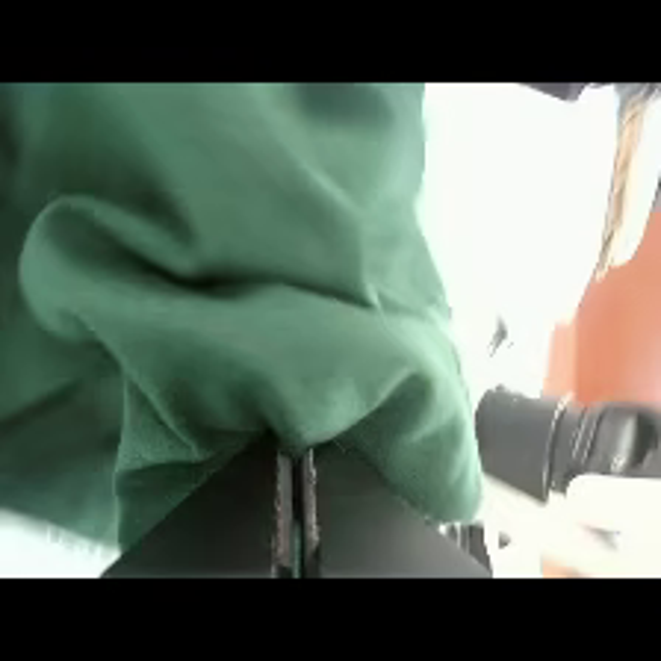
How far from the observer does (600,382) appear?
4.523 ft
